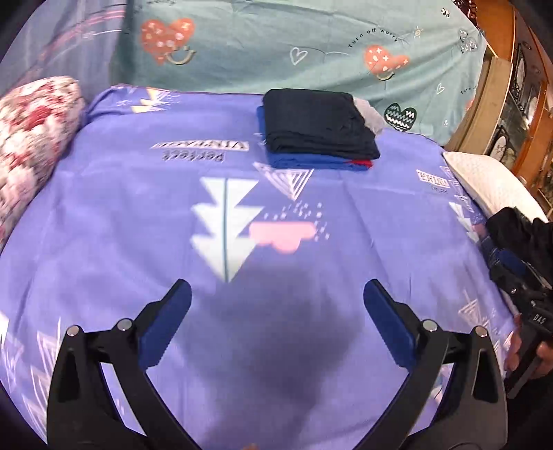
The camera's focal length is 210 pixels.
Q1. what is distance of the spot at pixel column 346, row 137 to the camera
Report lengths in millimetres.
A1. 333 millimetres

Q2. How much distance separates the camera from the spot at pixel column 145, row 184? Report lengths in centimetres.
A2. 27.4 centimetres

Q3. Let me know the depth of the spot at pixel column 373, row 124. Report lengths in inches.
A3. 13.2 inches

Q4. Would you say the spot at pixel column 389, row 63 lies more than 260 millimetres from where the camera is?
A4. yes

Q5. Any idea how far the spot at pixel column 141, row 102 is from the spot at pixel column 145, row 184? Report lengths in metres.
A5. 0.295 metres

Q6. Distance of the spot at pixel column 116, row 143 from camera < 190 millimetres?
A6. no

